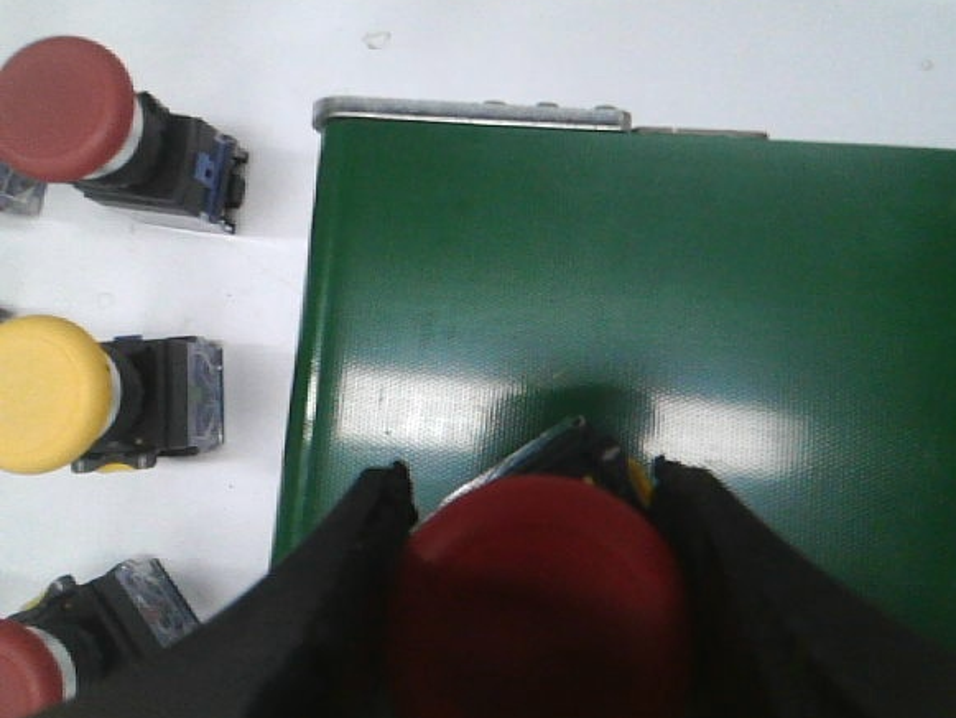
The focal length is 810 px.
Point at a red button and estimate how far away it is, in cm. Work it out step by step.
Location: (68, 94)
Endpoints: (67, 37), (67, 180)
Size in the image = 180 - 37 = 143 px
Real size ~ 3.6 cm
Depth = focal length * real size / size in the image = 810 * 3.6 / 143 = 20.4 cm
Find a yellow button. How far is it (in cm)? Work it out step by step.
Location: (56, 389)
Endpoints: (56, 318), (56, 468)
Size in the image = 468 - 318 = 150 px
Real size ~ 3.6 cm
Depth = focal length * real size / size in the image = 810 * 3.6 / 150 = 19.4 cm
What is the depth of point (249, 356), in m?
0.270
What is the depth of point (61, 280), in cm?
27.7
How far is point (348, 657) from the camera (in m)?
0.080
